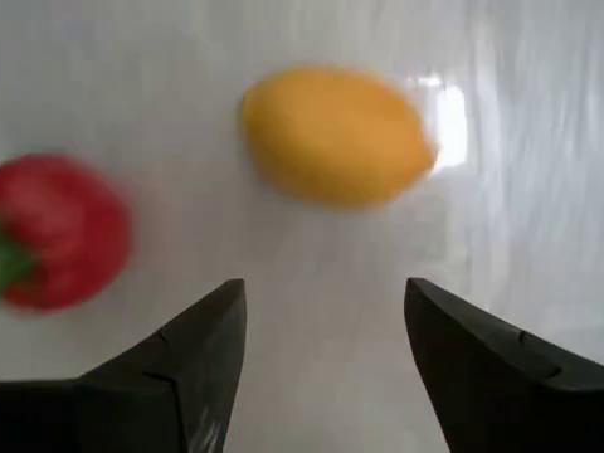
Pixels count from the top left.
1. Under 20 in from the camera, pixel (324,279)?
Yes
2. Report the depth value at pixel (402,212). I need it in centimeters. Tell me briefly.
In camera coordinates, pixel (402,212) has a depth of 19.5 cm.
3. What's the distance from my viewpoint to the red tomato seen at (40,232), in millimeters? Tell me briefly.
The camera is separated from the red tomato seen at (40,232) by 153 mm.
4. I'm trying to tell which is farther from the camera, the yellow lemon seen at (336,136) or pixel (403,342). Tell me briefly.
Of the yellow lemon seen at (336,136) and pixel (403,342), the camera is farther from pixel (403,342).
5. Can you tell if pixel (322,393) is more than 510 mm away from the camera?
No
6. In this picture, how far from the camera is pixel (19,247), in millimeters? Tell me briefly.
Relative to the camera, pixel (19,247) sits at a depth of 152 mm.
